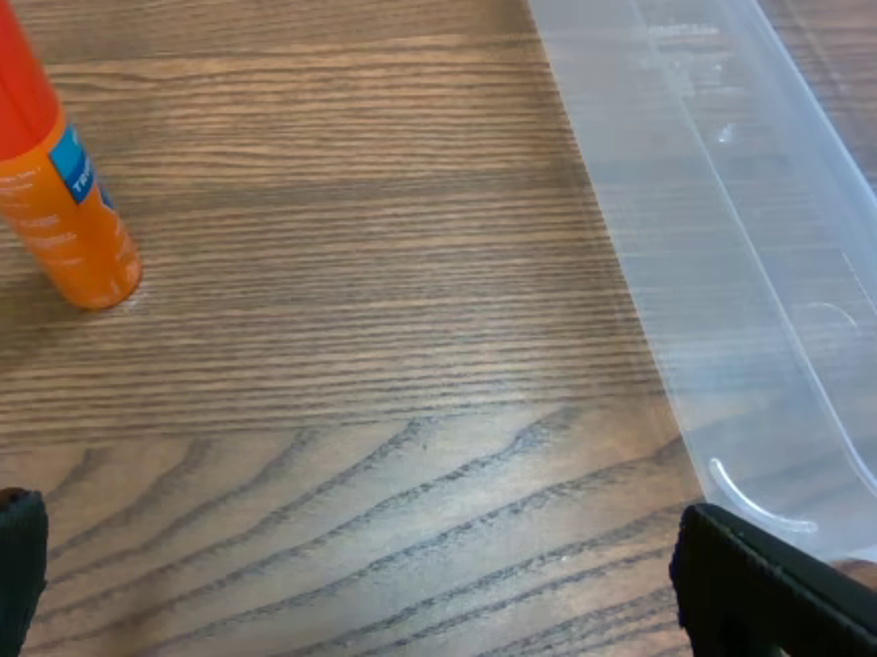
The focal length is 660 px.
Would lifting the container @ 785,104 straight up in the picture leave it on the right side of the image?

yes

If the camera pans left, does the container @ 785,104 leave the frame later or earlier than whatever is at the centre right now?

earlier

